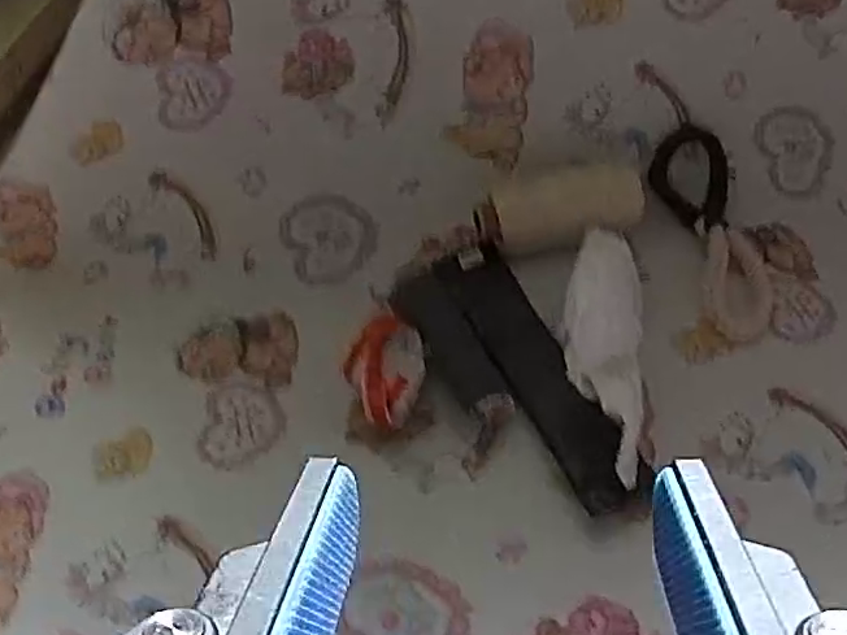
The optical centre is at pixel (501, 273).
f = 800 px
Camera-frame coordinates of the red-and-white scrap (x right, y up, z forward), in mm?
(-29, -26, 199)
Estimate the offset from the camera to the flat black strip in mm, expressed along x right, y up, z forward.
(7, -28, 215)
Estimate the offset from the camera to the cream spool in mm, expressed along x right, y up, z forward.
(20, 19, 245)
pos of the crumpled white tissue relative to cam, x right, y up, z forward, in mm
(26, -13, 191)
